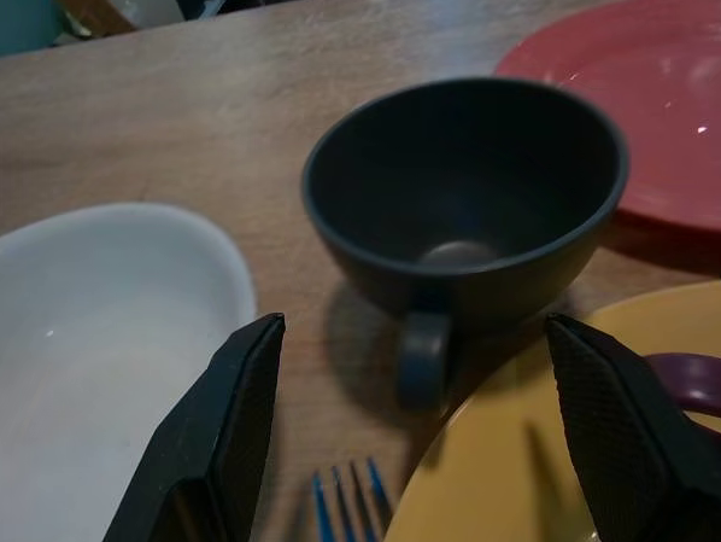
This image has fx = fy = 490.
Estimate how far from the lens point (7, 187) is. It's roughly 30.5 centimetres from the lens.
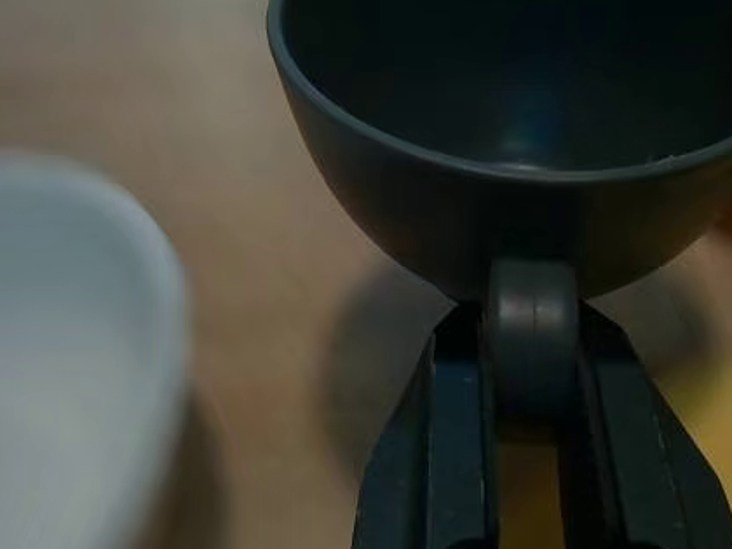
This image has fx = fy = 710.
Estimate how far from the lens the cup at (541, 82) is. It's roughly 16.0 centimetres from the lens.
